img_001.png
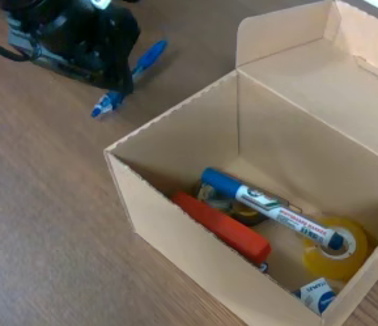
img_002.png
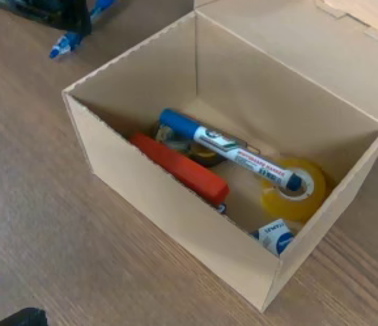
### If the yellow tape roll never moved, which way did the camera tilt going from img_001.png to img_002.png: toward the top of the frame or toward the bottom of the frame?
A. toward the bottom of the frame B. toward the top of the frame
A.

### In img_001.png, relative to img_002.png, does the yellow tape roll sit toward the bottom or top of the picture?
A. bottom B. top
A.

